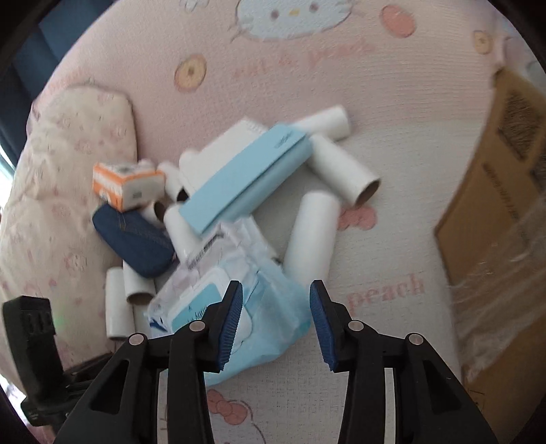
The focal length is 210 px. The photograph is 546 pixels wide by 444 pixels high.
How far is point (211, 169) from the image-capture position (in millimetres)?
252

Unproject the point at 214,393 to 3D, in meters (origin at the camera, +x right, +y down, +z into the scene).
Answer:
(-0.060, 0.169, 0.163)

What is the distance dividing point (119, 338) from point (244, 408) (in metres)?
0.178

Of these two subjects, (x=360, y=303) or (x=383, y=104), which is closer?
(x=360, y=303)

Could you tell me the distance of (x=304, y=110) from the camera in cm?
28.9

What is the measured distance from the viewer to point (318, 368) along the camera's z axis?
16.1cm

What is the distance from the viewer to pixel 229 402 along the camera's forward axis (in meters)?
0.156

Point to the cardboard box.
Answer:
(494, 190)

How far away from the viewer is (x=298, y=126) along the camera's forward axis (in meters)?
0.286

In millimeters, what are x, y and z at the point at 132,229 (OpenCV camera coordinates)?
(-181, 0, 229)

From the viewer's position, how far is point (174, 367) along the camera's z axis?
5.2 centimetres

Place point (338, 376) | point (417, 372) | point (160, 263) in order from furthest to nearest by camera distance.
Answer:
1. point (160, 263)
2. point (338, 376)
3. point (417, 372)

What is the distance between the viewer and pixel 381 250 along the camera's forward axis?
20.0 cm

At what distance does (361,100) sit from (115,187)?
413 mm

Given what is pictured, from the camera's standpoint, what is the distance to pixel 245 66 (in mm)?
237

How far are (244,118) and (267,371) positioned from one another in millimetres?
321

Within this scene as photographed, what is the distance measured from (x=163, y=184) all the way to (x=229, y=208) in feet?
0.527

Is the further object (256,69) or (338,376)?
(256,69)
